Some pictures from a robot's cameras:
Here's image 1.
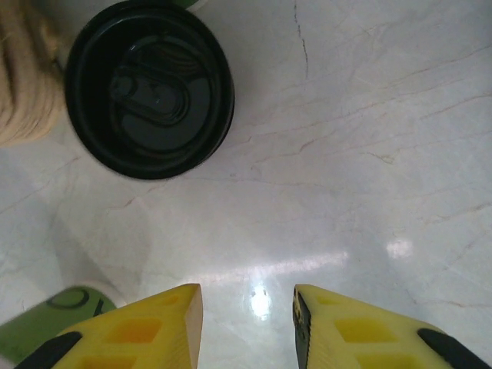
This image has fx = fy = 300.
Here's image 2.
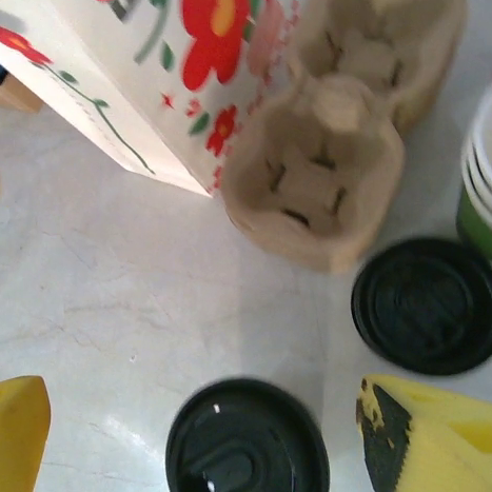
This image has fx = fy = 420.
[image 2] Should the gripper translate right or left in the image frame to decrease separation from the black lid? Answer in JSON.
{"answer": "right"}

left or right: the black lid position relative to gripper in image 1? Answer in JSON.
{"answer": "left"}

